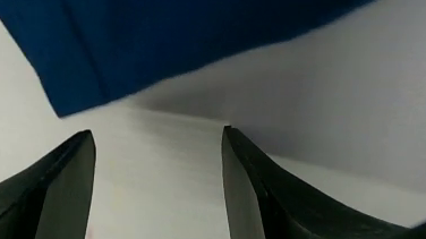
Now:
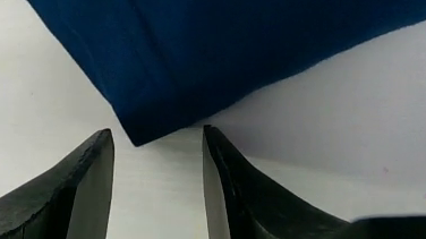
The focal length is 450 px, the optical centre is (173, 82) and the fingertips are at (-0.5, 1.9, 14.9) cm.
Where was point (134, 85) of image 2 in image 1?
[60, 63]
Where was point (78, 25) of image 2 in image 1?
[14, 2]
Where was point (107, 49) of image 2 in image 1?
[38, 26]
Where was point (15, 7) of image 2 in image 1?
out of view
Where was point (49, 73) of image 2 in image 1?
out of view
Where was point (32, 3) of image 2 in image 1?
out of view
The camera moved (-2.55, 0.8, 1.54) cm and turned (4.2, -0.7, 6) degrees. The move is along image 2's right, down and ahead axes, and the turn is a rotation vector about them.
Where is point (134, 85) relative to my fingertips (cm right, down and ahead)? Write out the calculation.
In image 1: (60, 63)
Lens distortion: small
Corrected for the turn = (60, 63) rotated by (-4.2, 0.7, -6) degrees = (66, 108)
Parallax in x = 66 − 134 = -68 px
Pixels from centre = 66 − 173 = -107 px
Depth = (focal length × move right − pixels from centre × move ahead) / parallax = (450 × (-2.55) − (-107) × 1.54) / (-68) = (-1147.5 − (-164.78)) / (-68) = -982.72 / (-68) = 14.5 cm
Right of the camera = (x − centre x) × depth / focal length = (134 − 173) × 14.5 / 450 = -1.3 cm
Down from the camera = (y − centre y) × depth / focal length = (85 − 82) × 14.5 / 450 = 0.1 cm
Offset = (right, down, depth) − fingertips = (-1.3, 0.1, 14.5) − (-0.5, 1.9, 14.9) = (-0.8, -1.8, -0.4) cm
Is that point where the fingertips would close? maybe
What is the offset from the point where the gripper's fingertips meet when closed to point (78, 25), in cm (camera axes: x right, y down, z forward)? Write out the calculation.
In image 1: (14, 2)
Lens distortion: small
Corrected for the turn = (14, 2) rotated by (-4.2, 0.7, -6) degrees = (16, 52)
Parallax in x = 16 − 78 = -62 px
Pixels from centre = 16 − 173 = -157 px
Depth = (focal length × move right − pixels from centre × move ahead) / parallax = (450 × (-2.55) − (-157) × 1.54) / (-62) = (-1147.5 − (-241.78)) / (-62) = -905.72 / (-62) = 14.6 cm
Right of the camera = (x − centre x) × depth / focal length = (78 − 173) × 14.6 / 450 = -3.1 cm
Down from the camera = (y − centre y) × depth / focal length = (25 − 82) × 14.6 / 450 = -1.8 cm
Offset = (right, down, depth) − fingertips = (-3.1, -1.8, 14.6) − (-0.5, 1.9, 14.9) = (-2.6, -3.7, -0.3) cm
Is that point where the fingertips would close? no
